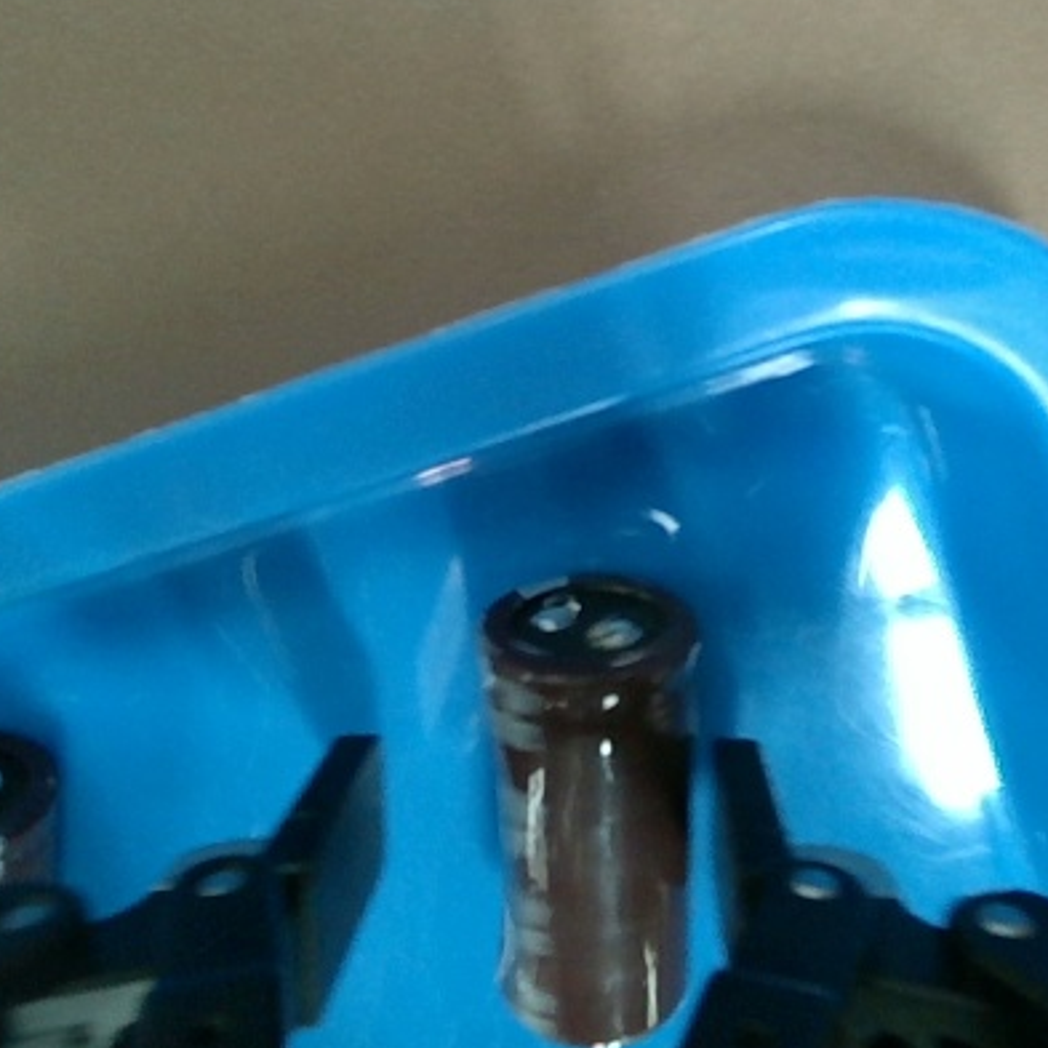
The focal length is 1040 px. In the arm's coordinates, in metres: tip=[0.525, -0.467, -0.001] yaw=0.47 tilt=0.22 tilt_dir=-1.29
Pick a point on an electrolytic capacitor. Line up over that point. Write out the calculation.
Electrolytic capacitor: at (588, 817)
Where the gripper would land: (543, 828)
Offset right in the picture ~ 0.010 m
Offset up in the picture ~ 0.021 m
Picture right, in the arm's axes = (cos(yaw), sin(yaw)) = (cos(0.47), sin(0.47)) = (0.892, 0.453)
Picture up, in the arm's axes = (-sin(yaw), cos(yaw)) = (-0.453, 0.892)
Move = offset right * picture right + offset up * picture up = 0.010 * (0.892, 0.453) + 0.021 * (-0.453, 0.892) = (-0.001, 0.023) m
New position = tip + move = (0.525, -0.467) + (-0.001, 0.023) = (0.524, -0.444) m
Length of the move = sqrt((-0.001)**2 + 0.023**2) = 0.023 m
Lined up to begin with (within 0.02 m)? 0.023 >= 0.02, so no
